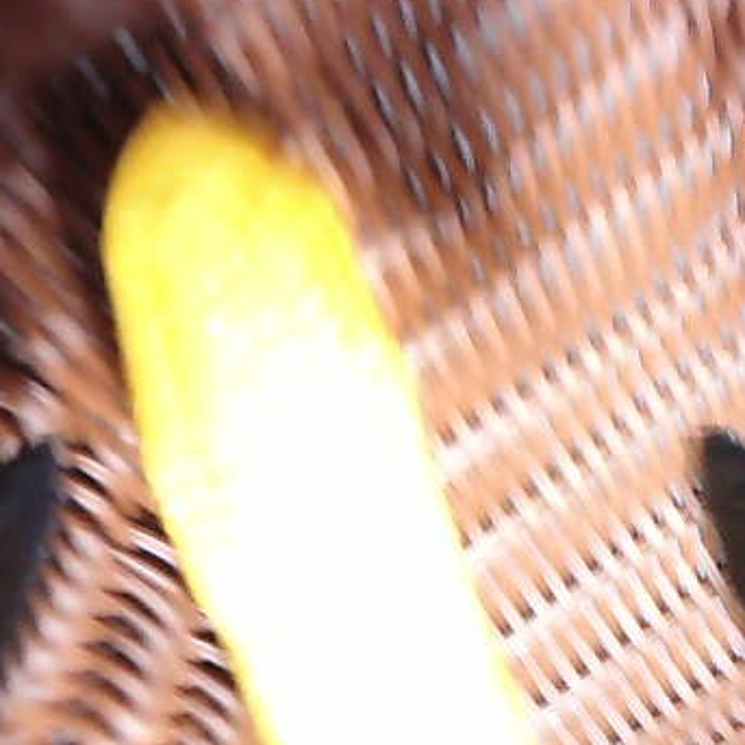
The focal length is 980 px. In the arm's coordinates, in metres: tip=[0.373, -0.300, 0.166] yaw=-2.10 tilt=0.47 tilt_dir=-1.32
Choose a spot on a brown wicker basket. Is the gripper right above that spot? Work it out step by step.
Brown wicker basket: at (665, 66)
Going straight down, the gripper lands at: (317, 422)
Error right in the image ≈ 0.080 m
Error up in the image ≈ 0.065 m
Image right, in the arm's axes = (cos(yaw), sin(yaw)) = (cos(-2.10), sin(-2.10)) = (-0.505, -0.863)
Image up, in the arm's axes = (-sin(yaw), cos(yaw)) = (0.863, -0.505)
Move = error right * image right + error up * image up = 0.080 * (-0.505, -0.863) + 0.065 * (0.863, -0.505) = (0.016, -0.102) m
Goal = tip + move = (0.373, -0.300) + (0.016, -0.102) = (0.389, -0.402) m
Length of the move = sqrt(0.016^2 + (-0.102)^2) = 0.103 m
Lined up (within 0.02 m)? 0.103 >= 0.02, so no
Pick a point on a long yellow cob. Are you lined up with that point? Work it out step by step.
Long yellow cob: at (289, 468)
Going straight down, the gripper lands at: (317, 422)
Error right in the image ≈ -0.005 m
Error up in the image ≈ -0.007 m
Image right, in the arm's axes = (cos(yaw), sin(yaw)) = (cos(-2.10), sin(-2.10)) = (-0.505, -0.863)
Image up, in the arm's axes = (-sin(yaw), cos(yaw)) = (0.863, -0.505)
Move = error right * image right + error up * image up = -0.005 * (-0.505, -0.863) + (-0.007) * (0.863, -0.505) = (-0.004, 0.008) m
Goal = tip + move = (0.373, -0.300) + (-0.004, 0.008) = (0.369, -0.292) m
Length of the move = sqrt((-0.004)^2 + 0.008^2) = 0.009 m
Lined up (within 0.02 m)? 0.009 < 0.02, so yes
